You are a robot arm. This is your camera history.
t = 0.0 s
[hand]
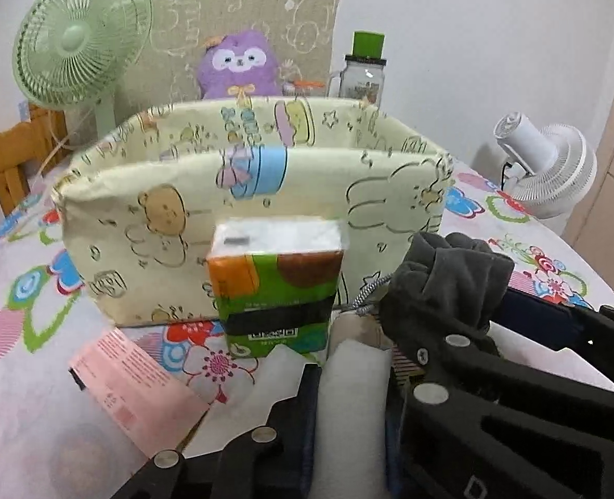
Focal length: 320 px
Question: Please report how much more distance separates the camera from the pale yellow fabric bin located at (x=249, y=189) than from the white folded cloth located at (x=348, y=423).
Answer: Roughly 45 millimetres

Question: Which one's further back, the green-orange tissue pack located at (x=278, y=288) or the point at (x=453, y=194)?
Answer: The point at (x=453, y=194)

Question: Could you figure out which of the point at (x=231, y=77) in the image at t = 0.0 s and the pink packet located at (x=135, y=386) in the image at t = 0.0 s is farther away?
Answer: The point at (x=231, y=77) in the image at t = 0.0 s

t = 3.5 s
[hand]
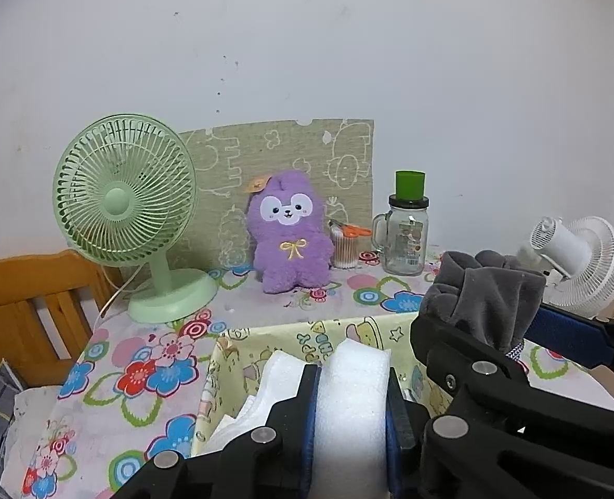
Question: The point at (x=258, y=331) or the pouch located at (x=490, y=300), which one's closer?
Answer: The pouch located at (x=490, y=300)

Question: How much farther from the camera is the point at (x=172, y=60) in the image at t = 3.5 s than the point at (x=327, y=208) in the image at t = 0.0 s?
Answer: 356 millimetres

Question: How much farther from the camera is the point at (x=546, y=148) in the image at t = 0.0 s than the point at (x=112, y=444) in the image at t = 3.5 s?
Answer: 333 millimetres

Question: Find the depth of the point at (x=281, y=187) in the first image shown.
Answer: Roughly 130 millimetres

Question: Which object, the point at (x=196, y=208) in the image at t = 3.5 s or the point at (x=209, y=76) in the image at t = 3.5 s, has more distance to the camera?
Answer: The point at (x=196, y=208) in the image at t = 3.5 s

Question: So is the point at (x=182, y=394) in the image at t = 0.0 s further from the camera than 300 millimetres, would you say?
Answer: Nope

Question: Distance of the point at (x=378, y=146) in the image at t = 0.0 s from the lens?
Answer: Roughly 219 millimetres

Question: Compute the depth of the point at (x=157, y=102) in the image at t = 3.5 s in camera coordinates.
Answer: Roughly 519 millimetres

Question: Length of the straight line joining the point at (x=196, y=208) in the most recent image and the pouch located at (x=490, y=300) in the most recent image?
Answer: Roughly 589 millimetres

